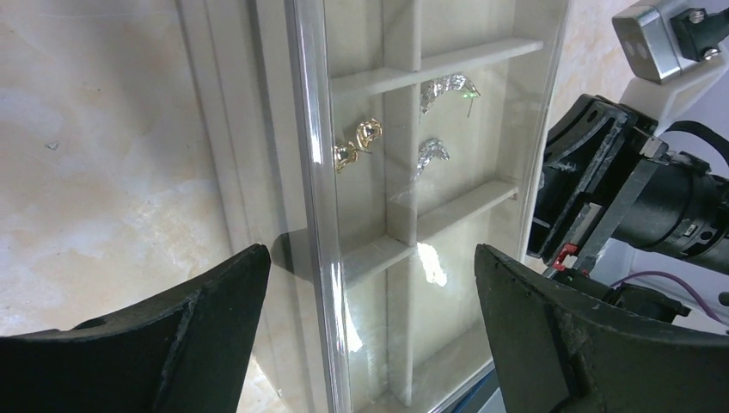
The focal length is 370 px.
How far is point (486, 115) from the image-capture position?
0.19 m

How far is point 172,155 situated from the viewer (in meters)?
0.18

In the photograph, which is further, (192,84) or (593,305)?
(192,84)

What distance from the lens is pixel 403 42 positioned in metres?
0.14

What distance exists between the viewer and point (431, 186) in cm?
18.3

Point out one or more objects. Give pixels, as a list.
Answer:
- clear box (315, 215)

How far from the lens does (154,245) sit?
0.18m

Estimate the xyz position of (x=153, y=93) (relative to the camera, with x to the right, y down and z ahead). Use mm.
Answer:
(-96, -50, 163)

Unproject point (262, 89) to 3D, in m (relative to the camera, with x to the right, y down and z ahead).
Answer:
(-0.032, -0.035, 0.110)

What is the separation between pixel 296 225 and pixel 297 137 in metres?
0.03

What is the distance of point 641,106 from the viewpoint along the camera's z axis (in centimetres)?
21.1

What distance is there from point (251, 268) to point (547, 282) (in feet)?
0.31

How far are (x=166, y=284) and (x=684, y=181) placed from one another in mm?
296

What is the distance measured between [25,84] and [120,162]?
0.134ft

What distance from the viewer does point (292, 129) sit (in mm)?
104

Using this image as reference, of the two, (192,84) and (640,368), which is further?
(192,84)

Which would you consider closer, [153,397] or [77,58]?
[153,397]

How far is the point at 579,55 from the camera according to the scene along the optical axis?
380 mm
